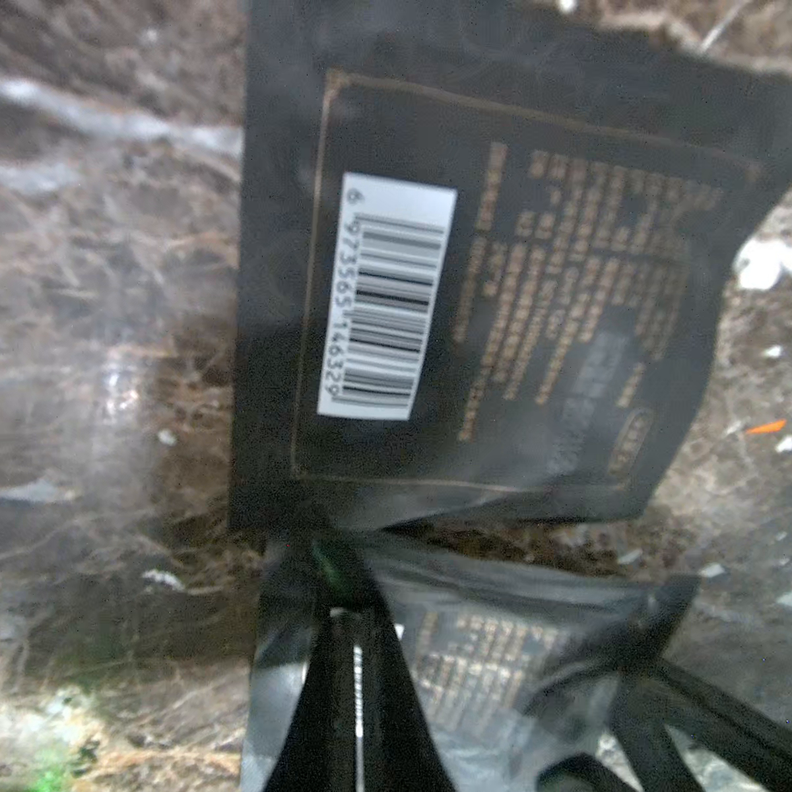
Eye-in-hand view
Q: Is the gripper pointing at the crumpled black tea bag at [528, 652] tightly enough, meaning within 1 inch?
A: no
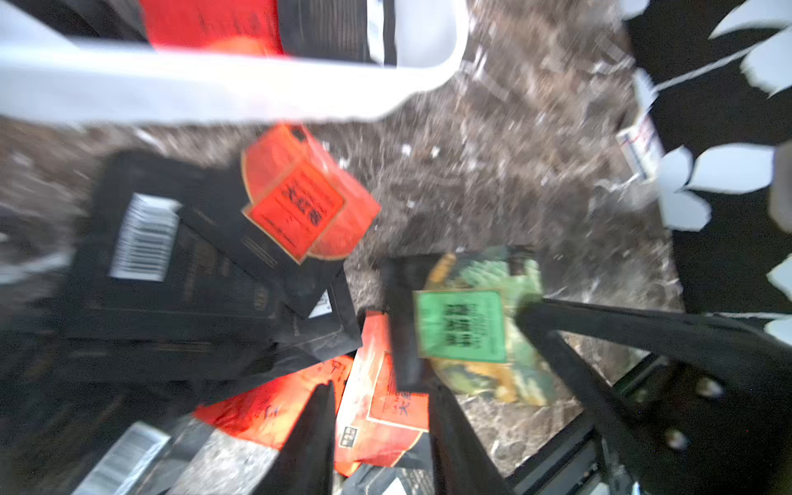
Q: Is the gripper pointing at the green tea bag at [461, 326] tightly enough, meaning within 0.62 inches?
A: no
